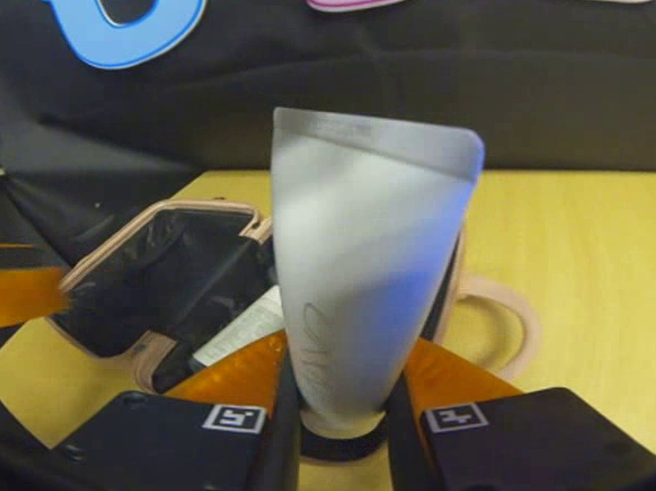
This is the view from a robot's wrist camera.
Prompt: What is the depth value of the tube at pixel 369,269? (Unit: centimeters) Number only.
Response: 6.3

Prompt: The point at 467,447: less than 3 centimetres from camera? Yes or no?
Response: no

Prompt: Which of the point at 536,365 and the point at 193,91 is at the greater distance from the camera?
Response: point at 193,91

Prompt: Find the real distance, not the image one, between the tube at pixel 369,269 and the point at 193,91. (Unit: centimeters) Number only.
Response: 49.4

Prompt: How far from the camera would you say the point at 402,438 is? (Unit: centimeters) Number only.
Response: 7.3

